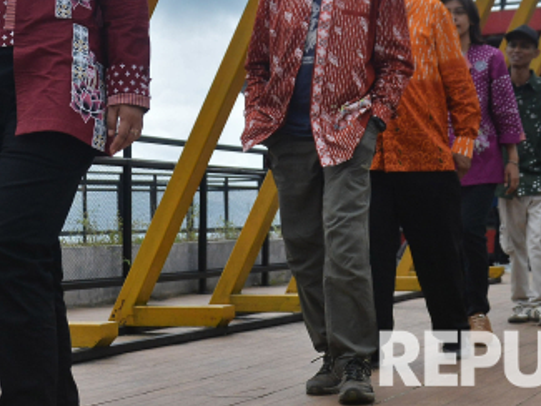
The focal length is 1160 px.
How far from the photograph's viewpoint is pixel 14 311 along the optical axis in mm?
2790

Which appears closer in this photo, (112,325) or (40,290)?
(40,290)

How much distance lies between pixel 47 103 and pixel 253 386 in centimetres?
228

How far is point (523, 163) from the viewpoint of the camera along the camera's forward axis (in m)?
7.36

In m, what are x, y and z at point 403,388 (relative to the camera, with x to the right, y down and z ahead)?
(0.53, 0.74, 4.66)

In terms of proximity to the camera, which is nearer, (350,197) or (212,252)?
(350,197)

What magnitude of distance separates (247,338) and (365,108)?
262cm

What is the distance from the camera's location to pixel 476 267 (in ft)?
20.4

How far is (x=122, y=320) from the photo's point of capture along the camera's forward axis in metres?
6.64

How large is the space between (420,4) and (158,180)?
5.40 m

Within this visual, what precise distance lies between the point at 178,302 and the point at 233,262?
8.07 feet

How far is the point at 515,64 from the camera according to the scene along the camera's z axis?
7.71 meters

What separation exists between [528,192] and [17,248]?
505cm

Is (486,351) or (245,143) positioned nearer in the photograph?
(245,143)

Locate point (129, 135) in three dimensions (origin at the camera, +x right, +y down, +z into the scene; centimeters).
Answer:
(-36, -17, 298)

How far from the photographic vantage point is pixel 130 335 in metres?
6.62

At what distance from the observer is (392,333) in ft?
20.3

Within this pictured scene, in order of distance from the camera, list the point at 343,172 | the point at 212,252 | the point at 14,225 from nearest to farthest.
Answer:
1. the point at 14,225
2. the point at 343,172
3. the point at 212,252

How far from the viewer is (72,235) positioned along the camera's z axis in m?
9.65

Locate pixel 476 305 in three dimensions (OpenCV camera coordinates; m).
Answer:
(1.11, 0.55, 6.22)

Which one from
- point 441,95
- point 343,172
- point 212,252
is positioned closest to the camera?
point 343,172

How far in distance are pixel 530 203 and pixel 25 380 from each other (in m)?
5.08

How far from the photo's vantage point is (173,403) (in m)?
4.39
